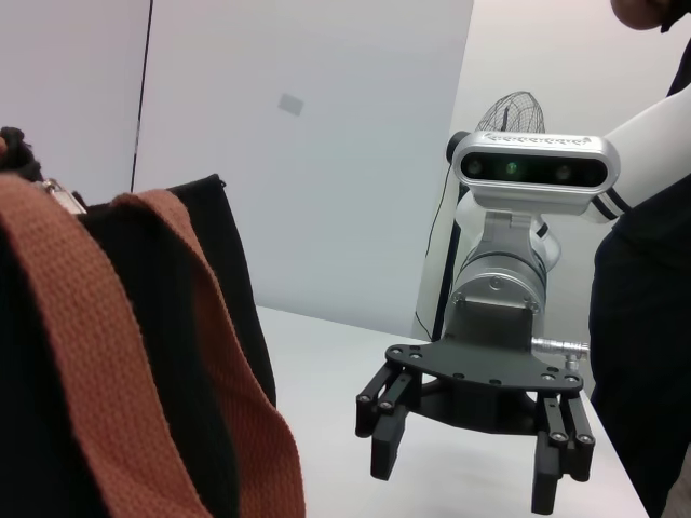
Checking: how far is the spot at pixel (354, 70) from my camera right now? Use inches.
about 31.0in

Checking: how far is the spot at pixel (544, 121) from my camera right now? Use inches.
about 89.9in

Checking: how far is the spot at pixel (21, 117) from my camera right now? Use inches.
about 25.3in

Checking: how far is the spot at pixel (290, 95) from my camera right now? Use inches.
about 31.6in

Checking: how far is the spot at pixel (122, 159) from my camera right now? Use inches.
about 32.3in

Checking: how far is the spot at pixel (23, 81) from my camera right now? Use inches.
about 25.0in

